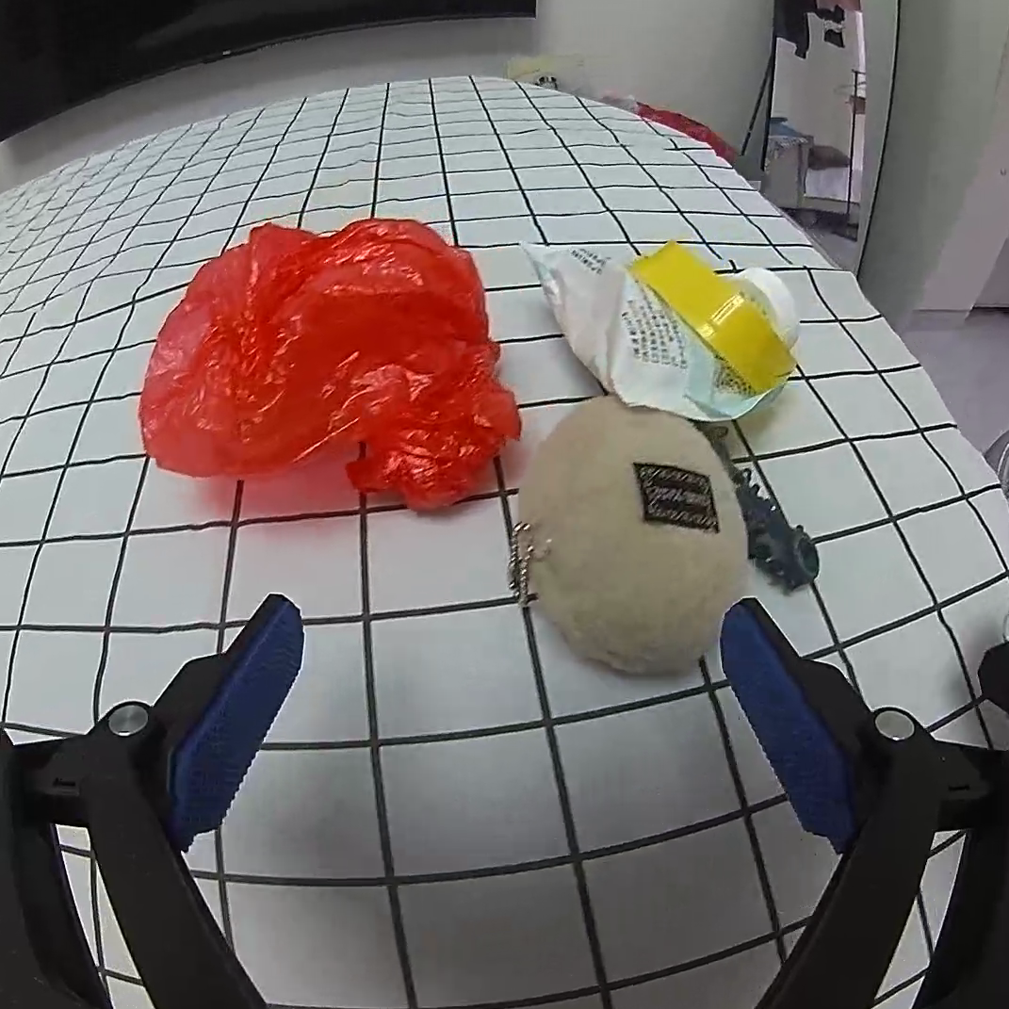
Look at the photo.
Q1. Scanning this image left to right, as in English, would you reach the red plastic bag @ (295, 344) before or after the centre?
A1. Before

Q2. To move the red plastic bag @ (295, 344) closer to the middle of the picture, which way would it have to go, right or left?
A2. Right

